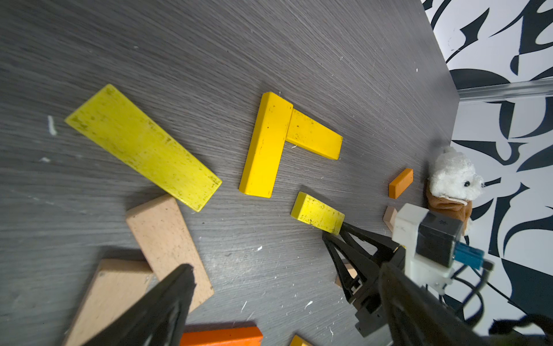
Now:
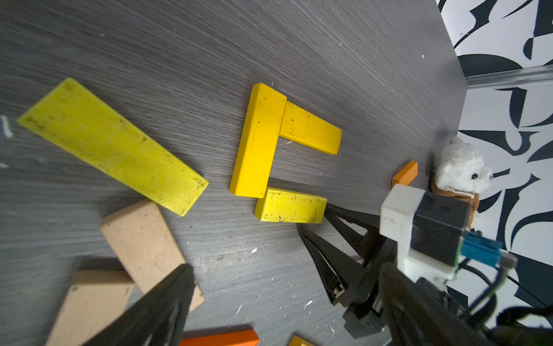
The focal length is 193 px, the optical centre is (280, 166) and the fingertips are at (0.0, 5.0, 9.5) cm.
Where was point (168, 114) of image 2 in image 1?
[188, 118]
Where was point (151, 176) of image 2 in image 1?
[173, 173]
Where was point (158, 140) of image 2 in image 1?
[179, 141]
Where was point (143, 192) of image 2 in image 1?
[165, 188]
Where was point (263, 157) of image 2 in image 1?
[271, 160]
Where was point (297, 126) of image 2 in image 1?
[302, 131]
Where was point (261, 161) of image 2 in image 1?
[269, 164]
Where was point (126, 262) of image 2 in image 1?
[147, 252]
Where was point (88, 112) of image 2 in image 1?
[123, 114]
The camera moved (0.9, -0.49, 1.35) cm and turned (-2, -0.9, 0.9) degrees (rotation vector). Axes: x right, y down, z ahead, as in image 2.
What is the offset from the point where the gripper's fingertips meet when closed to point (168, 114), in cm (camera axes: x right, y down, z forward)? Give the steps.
In image 1: (188, 118)
Lens distortion: small
Without the rotation = (188, 118) rotated by (2, 0.9, -0.9) degrees = (190, 113)
Shift in x = 190 - 168 = 22 px
Pixels from centre = 190 - 280 = -90 px
Depth = (focal length * move right - pixels from centre * move ahead) / shift = (193 * 0.9 - (-90) * 1.35) / 22 = (173.7 - (-121.5)) / 22 = 295.2 / 22 = 13.4 cm
Right of the camera ≈ -7.8 cm
Down from the camera ≈ -3.4 cm
From the fingertips = (right, down, depth) - fingertips = (-7.8, -3.4, 13.4) - (0.0, 5.0, 9.5) = (-7.8, -8.4, 3.9) cm
Would closing now pinch that exact spot? no
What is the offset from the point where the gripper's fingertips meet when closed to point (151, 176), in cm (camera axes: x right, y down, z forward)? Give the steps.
In image 1: (173, 173)
Lens distortion: small
Without the rotation = (173, 173) rotated by (2, 0.9, -0.9) degrees = (177, 168)
Shift in x = 177 - 151 = 26 px
Pixels from centre = 177 - 280 = -103 px
Depth = (focal length * move right - pixels from centre * move ahead) / shift = (193 * 0.9 - (-103) * 1.35) / 26 = (173.7 - (-139.05)) / 26 = 312.75 / 26 = 12.0 cm
Right of the camera = (x - centre x) * depth / focal length = (151 - 280) * 12.0 / 193 = -8.0 cm
Down from the camera = (y - centre y) * depth / focal length = (176 - 166) * 12.0 / 193 = 0.6 cm
From the fingertips = (right, down, depth) - fingertips = (-8.0, 0.6, 12.0) - (0.0, 5.0, 9.5) = (-8.0, -4.4, 2.5) cm
Would closing now pinch that exact spot? no
